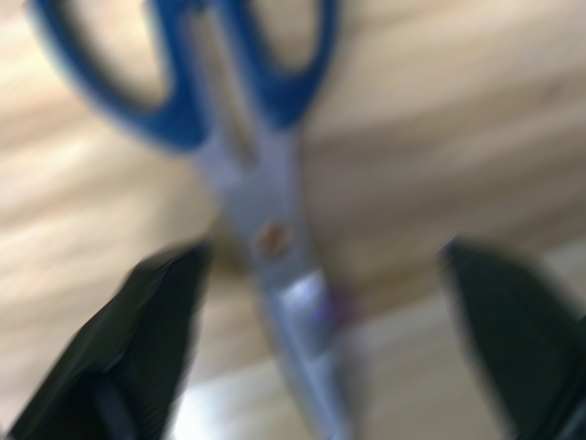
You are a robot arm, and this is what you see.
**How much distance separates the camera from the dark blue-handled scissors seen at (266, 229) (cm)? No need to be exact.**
10

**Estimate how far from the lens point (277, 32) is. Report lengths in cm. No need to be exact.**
10

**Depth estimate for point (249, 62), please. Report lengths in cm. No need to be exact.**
10

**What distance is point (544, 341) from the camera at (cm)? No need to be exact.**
6

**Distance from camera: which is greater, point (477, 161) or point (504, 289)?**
point (477, 161)

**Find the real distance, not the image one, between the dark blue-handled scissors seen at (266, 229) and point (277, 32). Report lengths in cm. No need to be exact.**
5

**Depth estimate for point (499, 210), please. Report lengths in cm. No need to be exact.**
12

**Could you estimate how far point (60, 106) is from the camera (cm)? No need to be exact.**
9

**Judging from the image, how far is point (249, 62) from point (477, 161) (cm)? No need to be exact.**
8

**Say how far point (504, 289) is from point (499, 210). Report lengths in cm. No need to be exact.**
5

